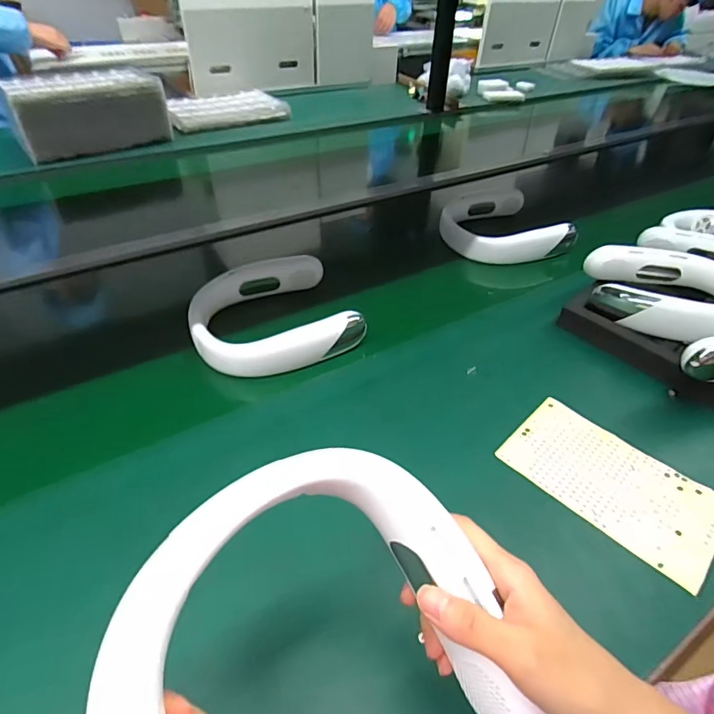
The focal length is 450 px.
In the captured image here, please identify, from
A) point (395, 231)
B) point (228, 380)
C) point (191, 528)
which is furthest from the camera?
point (395, 231)

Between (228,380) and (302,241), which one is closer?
(228,380)

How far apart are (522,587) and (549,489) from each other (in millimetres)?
215

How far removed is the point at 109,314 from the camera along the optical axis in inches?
75.36

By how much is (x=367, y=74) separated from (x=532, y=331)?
149.1 centimetres

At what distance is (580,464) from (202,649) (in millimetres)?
375

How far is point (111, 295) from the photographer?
1.903 metres

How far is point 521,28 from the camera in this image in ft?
6.077

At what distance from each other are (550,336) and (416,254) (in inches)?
52.60

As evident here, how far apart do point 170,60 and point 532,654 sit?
1808 millimetres

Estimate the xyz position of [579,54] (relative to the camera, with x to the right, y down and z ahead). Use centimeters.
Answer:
(99.5, -135.5, 203.3)

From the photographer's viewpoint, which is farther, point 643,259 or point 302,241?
point 302,241

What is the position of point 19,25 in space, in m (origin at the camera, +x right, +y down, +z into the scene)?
(-0.870, -0.855, 1.173)

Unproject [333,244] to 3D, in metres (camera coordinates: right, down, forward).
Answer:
(-0.109, -0.514, 2.080)

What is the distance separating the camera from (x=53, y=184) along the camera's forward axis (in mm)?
1068

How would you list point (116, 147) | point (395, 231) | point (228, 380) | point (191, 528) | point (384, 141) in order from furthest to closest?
1. point (384, 141)
2. point (395, 231)
3. point (116, 147)
4. point (228, 380)
5. point (191, 528)

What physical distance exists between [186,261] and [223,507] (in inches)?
80.34

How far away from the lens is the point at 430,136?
1.524m

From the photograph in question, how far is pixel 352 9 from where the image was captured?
1.482 metres

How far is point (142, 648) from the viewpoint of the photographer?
16.7cm

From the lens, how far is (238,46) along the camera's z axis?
1405 mm

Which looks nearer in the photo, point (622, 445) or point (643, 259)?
point (622, 445)

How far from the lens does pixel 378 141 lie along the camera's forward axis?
2176 mm
